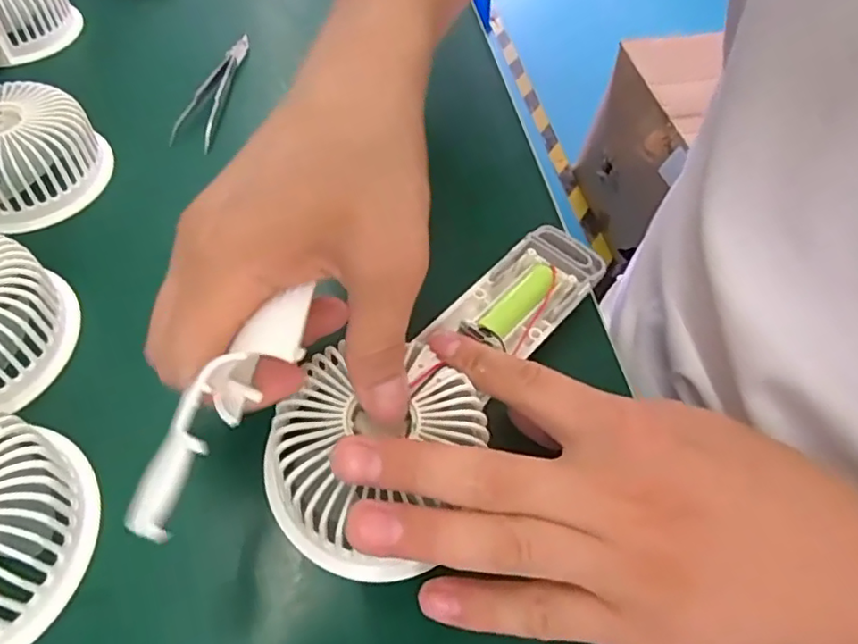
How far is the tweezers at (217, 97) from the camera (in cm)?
38.1
